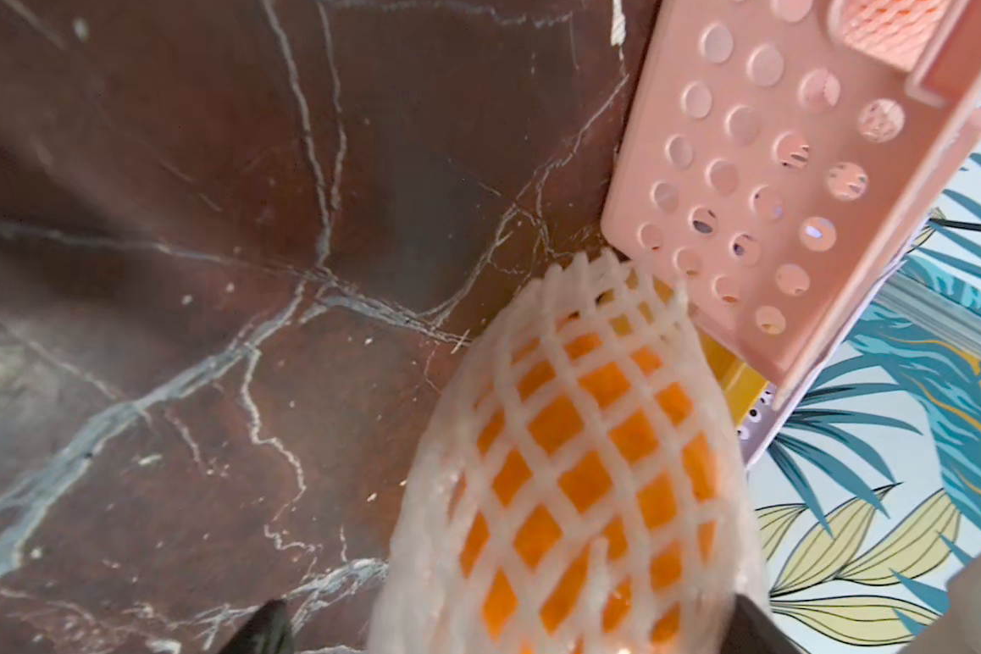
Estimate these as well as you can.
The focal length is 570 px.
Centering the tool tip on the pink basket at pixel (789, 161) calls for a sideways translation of 7.3 cm right.
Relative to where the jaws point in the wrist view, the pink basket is 5.2 cm up.
